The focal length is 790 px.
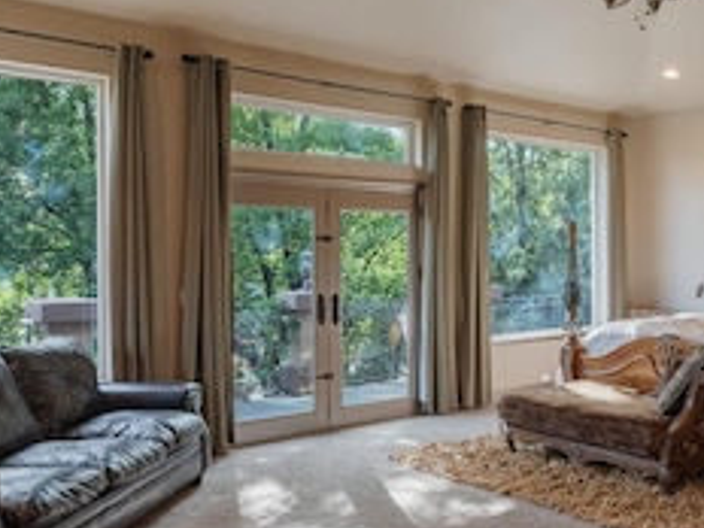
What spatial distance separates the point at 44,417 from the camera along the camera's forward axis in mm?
4936

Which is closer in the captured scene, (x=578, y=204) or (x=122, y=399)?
(x=122, y=399)

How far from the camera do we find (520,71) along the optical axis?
6942 millimetres

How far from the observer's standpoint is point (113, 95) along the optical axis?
585cm

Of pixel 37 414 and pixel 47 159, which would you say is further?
pixel 47 159

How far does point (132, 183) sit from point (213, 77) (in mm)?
945

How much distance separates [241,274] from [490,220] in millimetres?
2338

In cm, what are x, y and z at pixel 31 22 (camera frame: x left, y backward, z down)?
(183, -568, -150)

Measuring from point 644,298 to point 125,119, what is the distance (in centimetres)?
527

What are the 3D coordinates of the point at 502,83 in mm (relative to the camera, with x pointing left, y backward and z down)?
(-1422, -7205, -1673)

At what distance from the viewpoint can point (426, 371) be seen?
6.97 meters

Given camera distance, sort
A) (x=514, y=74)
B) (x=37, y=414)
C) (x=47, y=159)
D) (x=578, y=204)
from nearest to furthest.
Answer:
(x=37, y=414) < (x=47, y=159) < (x=514, y=74) < (x=578, y=204)

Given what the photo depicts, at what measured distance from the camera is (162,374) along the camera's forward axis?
235 inches

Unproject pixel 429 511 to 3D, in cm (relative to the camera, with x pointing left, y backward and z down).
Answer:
(-46, -436, 134)

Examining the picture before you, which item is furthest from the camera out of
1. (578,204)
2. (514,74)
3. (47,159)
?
(578,204)

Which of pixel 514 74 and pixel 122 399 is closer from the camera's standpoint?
pixel 122 399

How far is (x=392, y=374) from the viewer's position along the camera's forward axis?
707 cm

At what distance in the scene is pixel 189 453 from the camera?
4990 mm

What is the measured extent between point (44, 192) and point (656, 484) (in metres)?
4.22

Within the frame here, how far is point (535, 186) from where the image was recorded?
26.2 ft

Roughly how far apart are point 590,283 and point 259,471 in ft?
14.4

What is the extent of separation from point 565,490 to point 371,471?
4.51 ft

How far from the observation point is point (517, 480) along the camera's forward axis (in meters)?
4.63
